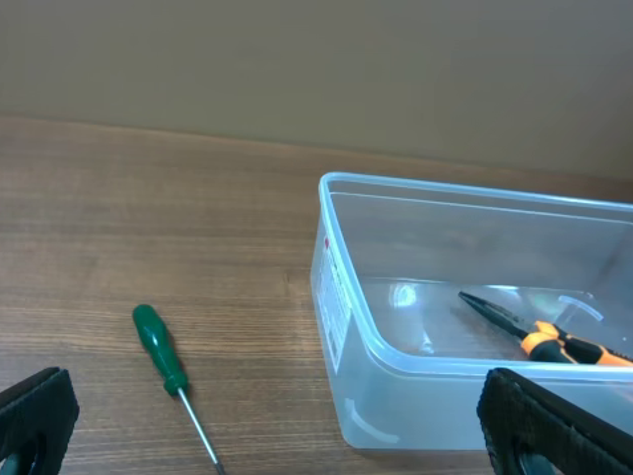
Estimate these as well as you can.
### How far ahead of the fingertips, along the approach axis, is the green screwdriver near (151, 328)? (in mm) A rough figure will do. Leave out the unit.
163

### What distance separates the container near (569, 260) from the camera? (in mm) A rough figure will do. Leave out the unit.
403

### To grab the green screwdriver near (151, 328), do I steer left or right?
left

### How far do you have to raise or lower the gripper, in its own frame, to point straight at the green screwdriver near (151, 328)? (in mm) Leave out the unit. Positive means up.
-111

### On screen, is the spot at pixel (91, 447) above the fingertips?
no

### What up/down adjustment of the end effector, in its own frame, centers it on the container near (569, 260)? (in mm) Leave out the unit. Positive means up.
-125

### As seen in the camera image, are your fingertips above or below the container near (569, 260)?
below

